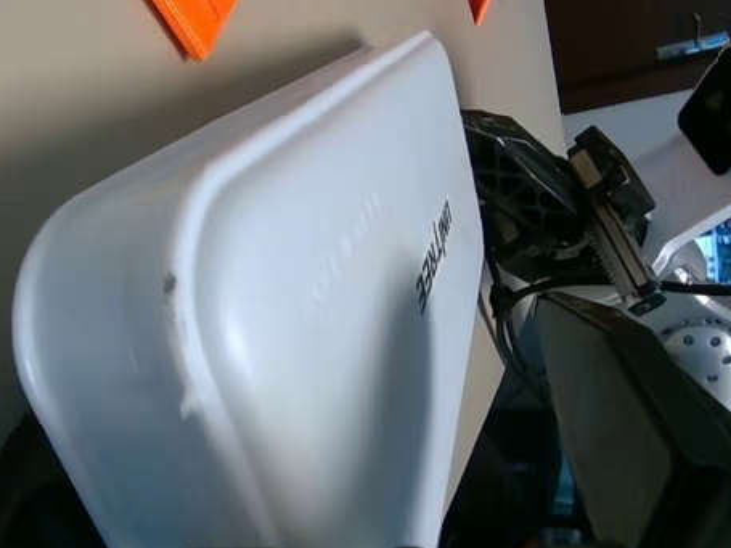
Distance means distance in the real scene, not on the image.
[request] How far is the spot at pixel <49, 257> from the spot at pixel <664, 397>?
[reply] approx. 80 millimetres
[request] How far is the spot at pixel <609, 452> from the spot at pixel <657, 532>?
[reply] approx. 14 millimetres
[request] How far is the spot at pixel <645, 372> from the spot at pixel <187, 253>?
[reply] approx. 64 millimetres
[request] If I'm looking through this camera, how far away is the spot at pixel <187, 253>?
[reply] approx. 69 millimetres
[request] In this picture, how far from the camera is the spot at pixel <49, 257>?
[reply] approx. 73 millimetres
[request] Need depth of the spot at pixel <645, 372> from the camera.
[reply] approx. 91 millimetres
